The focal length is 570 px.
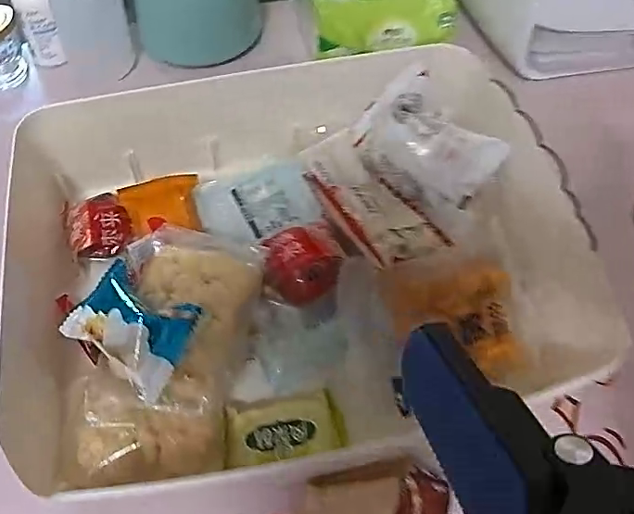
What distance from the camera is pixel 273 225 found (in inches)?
13.87

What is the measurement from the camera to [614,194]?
426 millimetres

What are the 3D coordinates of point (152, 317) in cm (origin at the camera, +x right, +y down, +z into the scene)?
(-7.4, 2.9, 25.3)

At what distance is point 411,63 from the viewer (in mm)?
373

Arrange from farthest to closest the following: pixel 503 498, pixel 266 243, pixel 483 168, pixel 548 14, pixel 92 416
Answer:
pixel 548 14, pixel 483 168, pixel 266 243, pixel 92 416, pixel 503 498

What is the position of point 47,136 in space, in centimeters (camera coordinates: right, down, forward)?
(-17.5, -7.7, 33.7)

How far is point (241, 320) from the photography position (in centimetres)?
29.7

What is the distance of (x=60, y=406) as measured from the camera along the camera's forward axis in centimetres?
28.9

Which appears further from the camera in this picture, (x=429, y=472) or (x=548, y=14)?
(x=548, y=14)

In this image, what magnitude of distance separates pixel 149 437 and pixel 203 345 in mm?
57

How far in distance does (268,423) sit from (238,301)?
7.1 centimetres

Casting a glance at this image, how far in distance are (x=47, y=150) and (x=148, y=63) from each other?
170 millimetres

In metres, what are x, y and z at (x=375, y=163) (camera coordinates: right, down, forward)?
(0.039, -0.060, 0.370)

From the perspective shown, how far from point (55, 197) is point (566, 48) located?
17.45 inches

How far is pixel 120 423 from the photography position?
0.903 ft

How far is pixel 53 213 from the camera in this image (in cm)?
34.7

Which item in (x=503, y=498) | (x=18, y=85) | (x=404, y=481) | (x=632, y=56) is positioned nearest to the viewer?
(x=503, y=498)

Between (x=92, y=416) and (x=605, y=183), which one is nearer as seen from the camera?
(x=92, y=416)

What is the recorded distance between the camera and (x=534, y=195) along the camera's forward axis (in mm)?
333

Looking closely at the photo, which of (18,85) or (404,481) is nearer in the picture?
(404,481)

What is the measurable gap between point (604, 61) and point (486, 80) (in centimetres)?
23.2

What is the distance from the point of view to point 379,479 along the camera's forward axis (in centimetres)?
29.8
